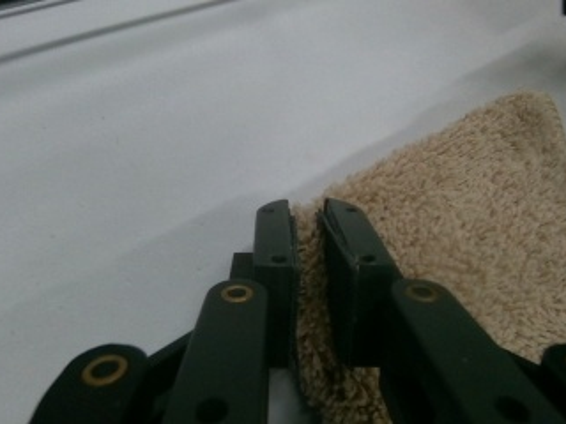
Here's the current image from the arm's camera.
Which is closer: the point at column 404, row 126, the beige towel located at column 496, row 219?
the beige towel located at column 496, row 219
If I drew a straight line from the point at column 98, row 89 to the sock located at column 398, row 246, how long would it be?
no sock in this image
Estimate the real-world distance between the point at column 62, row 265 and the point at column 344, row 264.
0.074 m
